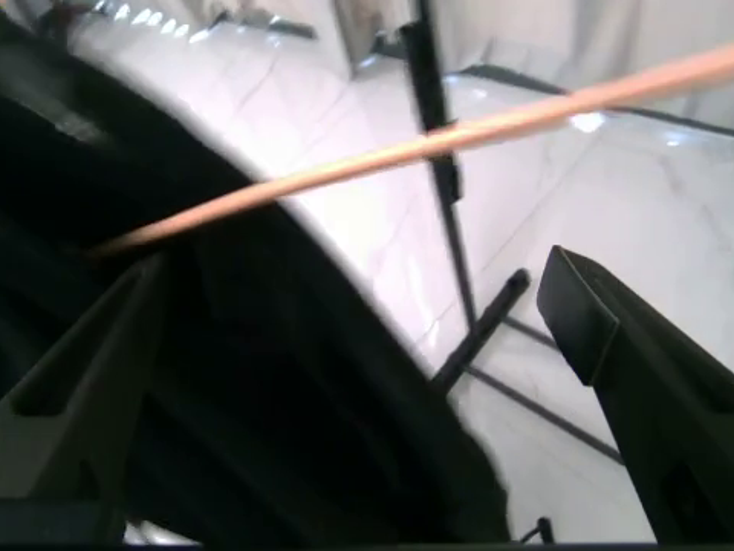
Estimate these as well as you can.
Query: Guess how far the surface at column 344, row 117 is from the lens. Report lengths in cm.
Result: Roughly 176.9 cm
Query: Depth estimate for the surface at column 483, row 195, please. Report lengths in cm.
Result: Roughly 140.1 cm
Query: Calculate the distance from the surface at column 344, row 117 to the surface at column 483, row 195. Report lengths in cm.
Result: Roughly 64.2 cm
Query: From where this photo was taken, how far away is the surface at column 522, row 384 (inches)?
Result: Roughly 42.2 in
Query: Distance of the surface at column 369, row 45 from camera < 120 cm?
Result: No
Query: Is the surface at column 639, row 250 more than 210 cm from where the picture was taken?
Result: No
